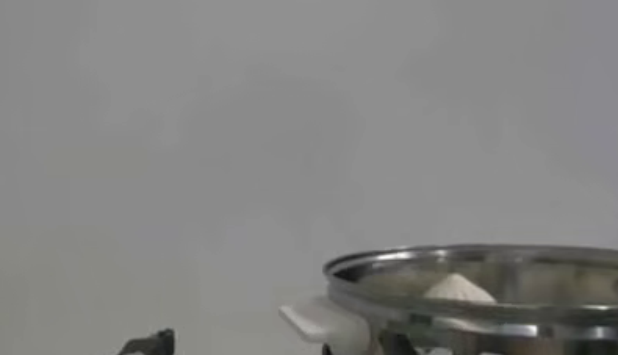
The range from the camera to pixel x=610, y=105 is 81.2 cm.
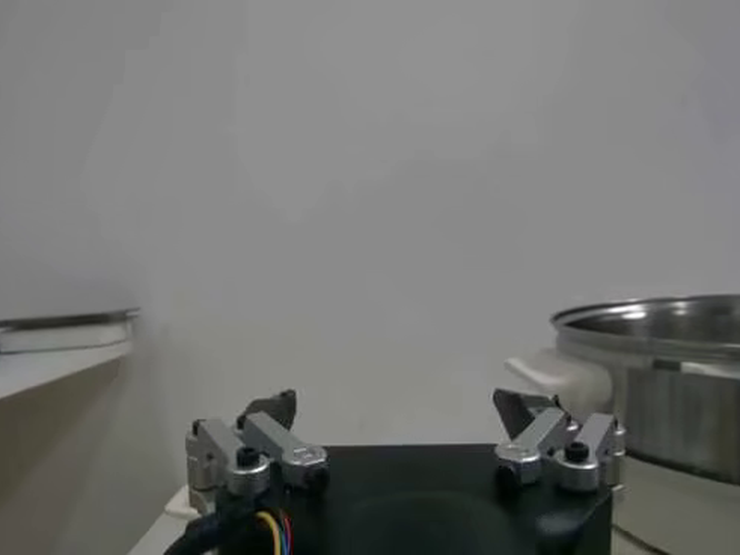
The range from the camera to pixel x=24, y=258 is 66.5 cm.
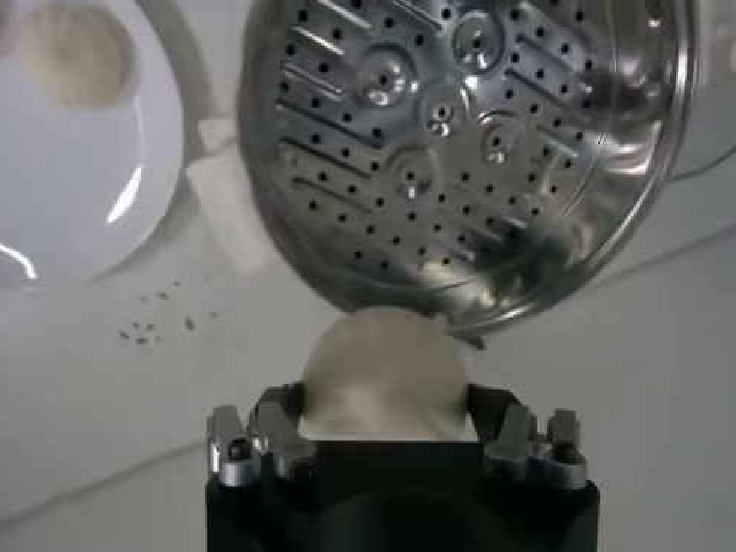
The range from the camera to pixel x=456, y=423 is 22.6 cm.
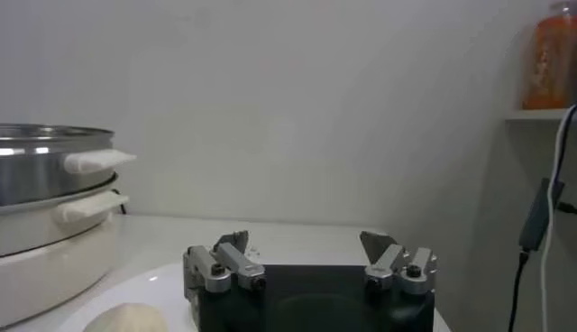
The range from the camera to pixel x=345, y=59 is 62.9 cm.
